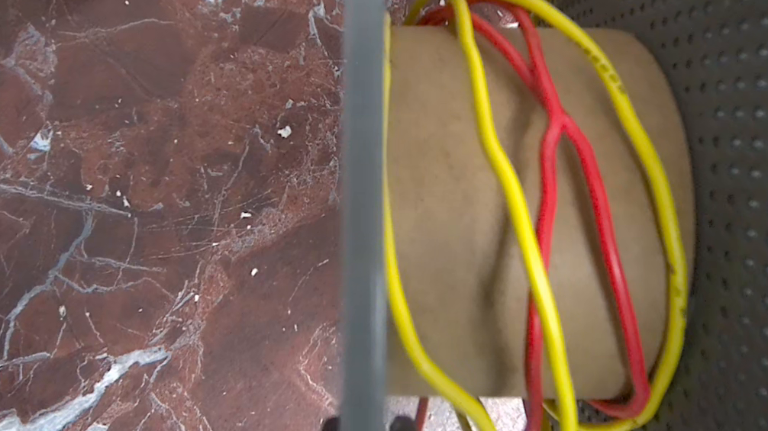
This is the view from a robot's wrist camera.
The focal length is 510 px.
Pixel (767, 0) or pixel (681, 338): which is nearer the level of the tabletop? pixel (681, 338)
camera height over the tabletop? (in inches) 9.6 inches
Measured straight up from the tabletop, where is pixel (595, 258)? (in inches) 5.5 inches
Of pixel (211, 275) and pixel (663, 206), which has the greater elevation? pixel (663, 206)
